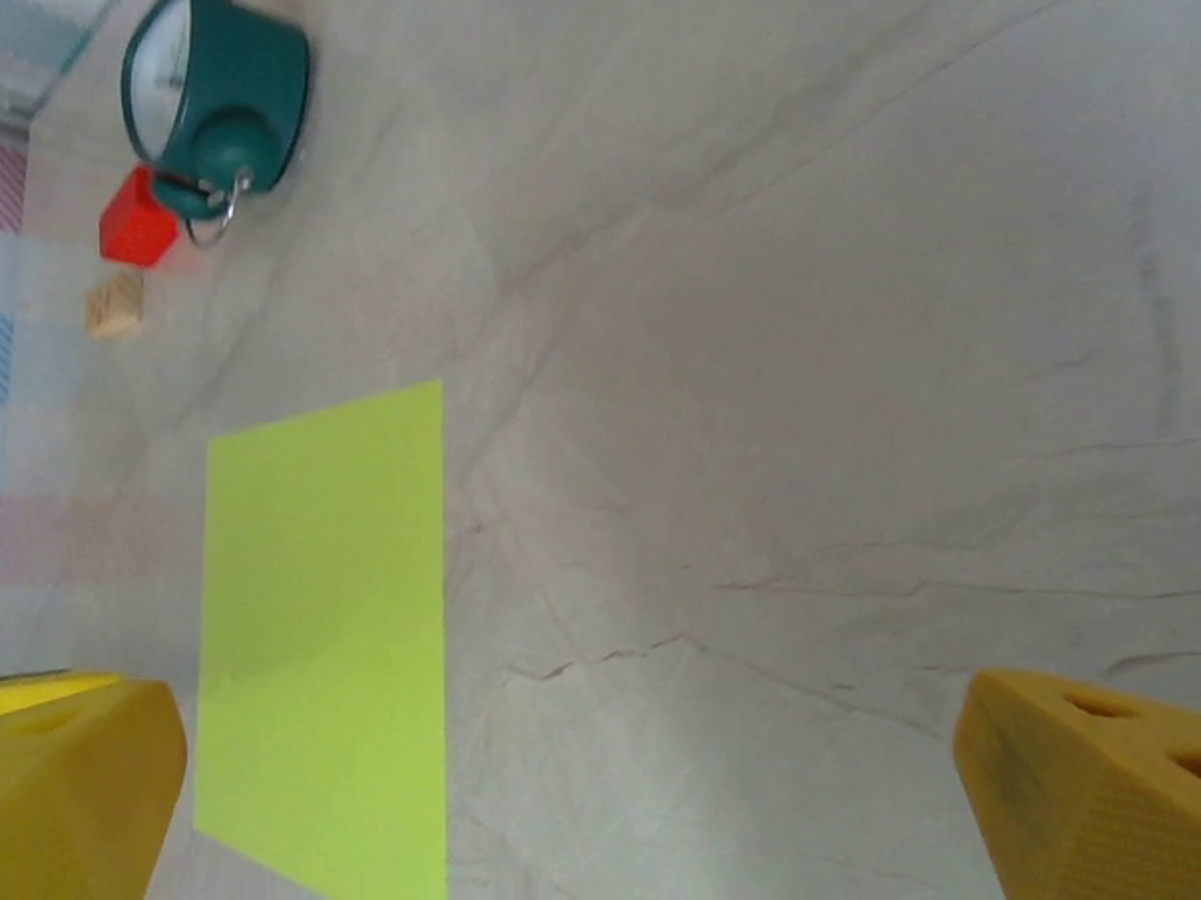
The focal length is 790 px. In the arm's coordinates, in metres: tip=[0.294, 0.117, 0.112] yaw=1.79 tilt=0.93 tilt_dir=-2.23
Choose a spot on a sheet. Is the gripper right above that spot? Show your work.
Sheet: pixel (325, 642)
Where the gripper would land: (872, 658)
Offset right in the picture ≈ -0.217 m
Offset up in the picture ≈ -0.005 m (measured in the arm's xy plane; from this camera angle, the point appears above the landing spot)
Picture right, in the arm's axes = (cos(yaw), sin(yaw)) = (cos(1.79), sin(1.79)) = (-0.217, 0.976)
Picture up, in the arm's axes = (-sin(yaw), cos(yaw)) = (-0.976, -0.217)
Move = offset right · picture right + offset up · picture up = -0.217 · (-0.217, 0.976) + (-0.005) · (-0.976, -0.217) = (0.052, -0.211) m
New position = tip + move = (0.294, 0.117) + (0.052, -0.211) = (0.346, -0.094) m
Distance to move = √(0.052² + (-0.211)²) = 0.217 m
Lined up (within 0.02 m)? 0.217 ≥ 0.02, so no
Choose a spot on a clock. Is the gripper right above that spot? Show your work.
Clock: pixel (216, 84)
Where the gripper would land: (872, 658)
Offset right in the picture ≈ -0.237 m
Offset up in the picture ≈ 0.227 m
Picture right, in the arm's axes = (cos(yaw), sin(yaw)) = (cos(1.79), sin(1.79)) = (-0.217, 0.976)
Picture up, in the arm's axes = (-sin(yaw), cos(yaw)) = (-0.976, -0.217)
Move = offset right · picture right + offset up · picture up = -0.237 · (-0.217, 0.976) + 0.227 · (-0.976, -0.217) = (-0.170, -0.281) m
New position = tip + move = (0.294, 0.117) + (-0.170, -0.281) = (0.124, -0.164) m
Distance to move = √((-0.170)² + (-0.281)²) = 0.328 m
Lined up (within 0.02 m)? 0.328 ≥ 0.02, so no
